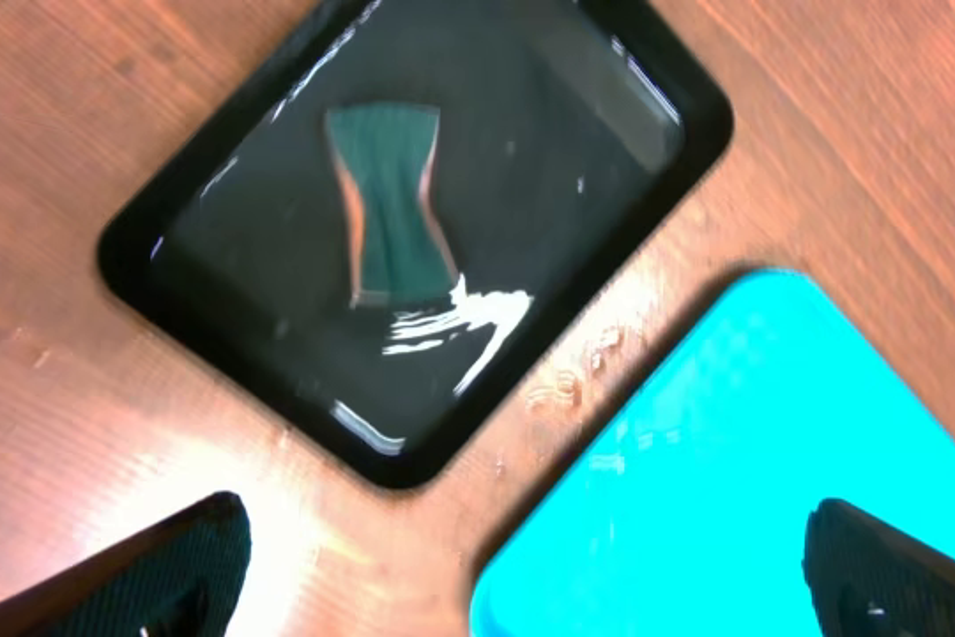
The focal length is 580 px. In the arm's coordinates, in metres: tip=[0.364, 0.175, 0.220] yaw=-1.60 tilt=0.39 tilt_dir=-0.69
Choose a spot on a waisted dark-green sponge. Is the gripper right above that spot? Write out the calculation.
Waisted dark-green sponge: pixel (388, 204)
Going straight down, the gripper lands at: (423, 318)
Offset right in the image ≈ -0.018 m
Offset up in the image ≈ 0.062 m
Image right, in the arm's axes = (cos(yaw), sin(yaw)) = (cos(-1.60), sin(-1.60)) = (-0.029, -1.000)
Image up, in the arm's axes = (-sin(yaw), cos(yaw)) = (1.000, -0.029)
Move = offset right × image right + offset up × image up = -0.018 × (-0.029, -1.000) + 0.062 × (1.000, -0.029) = (0.063, 0.016) m
Goal = tip + move = (0.364, 0.175) + (0.063, 0.016) = (0.427, 0.191) m
Distance to move = √(0.063² + 0.016²) = 0.065 m
Lined up (within 0.02 m)? 0.065 ≥ 0.02, so no
